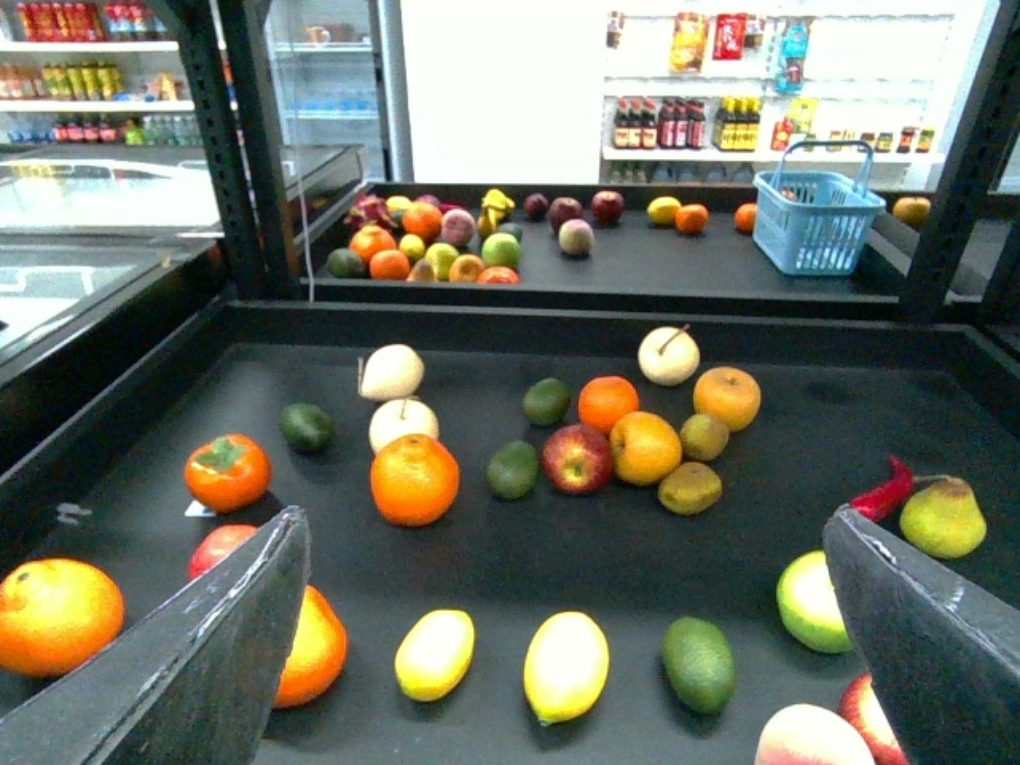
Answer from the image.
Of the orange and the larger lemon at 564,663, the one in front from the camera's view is the larger lemon.
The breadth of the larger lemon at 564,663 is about 7 centimeters.
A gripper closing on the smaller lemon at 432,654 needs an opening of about 8 centimeters.
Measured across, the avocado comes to 6 centimeters.
